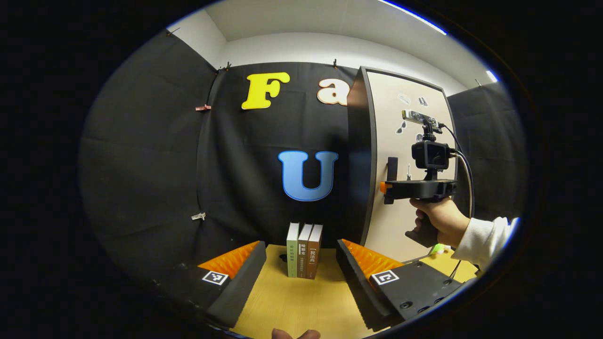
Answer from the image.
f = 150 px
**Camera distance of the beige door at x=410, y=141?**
362 mm

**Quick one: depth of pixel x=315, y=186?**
840 mm

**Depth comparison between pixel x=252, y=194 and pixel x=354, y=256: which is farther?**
pixel x=252, y=194

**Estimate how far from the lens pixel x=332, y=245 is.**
844 mm

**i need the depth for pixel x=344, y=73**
805 mm

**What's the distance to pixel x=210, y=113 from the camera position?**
764 mm

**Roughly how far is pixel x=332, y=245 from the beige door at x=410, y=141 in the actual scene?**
815 mm

